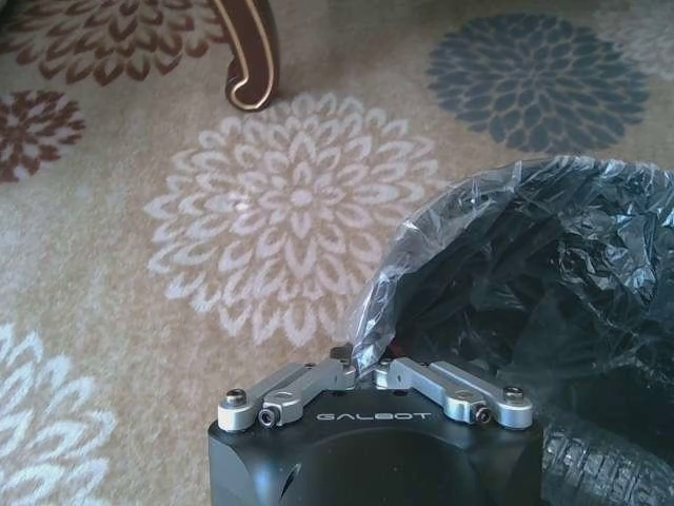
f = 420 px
### Assess if the spot at (x=199, y=367) is at a larger distance from the camera than the spot at (x=158, y=51). Yes or no?
No.

### What distance separates the spot at (x=250, y=108) from the camera in millimeters?
693mm.

### The spot at (x=202, y=399) is how far from the camera in millimeters?
474mm.

### If I'm looking through this camera, how far away is the spot at (x=283, y=69) in millimeters?
751mm.

### At what distance from the camera does the spot at (x=172, y=487) appear in millimeters?
432mm.

### what is distance of the spot at (x=48, y=369) to the camera
Report lengths in millimeters.
495mm.

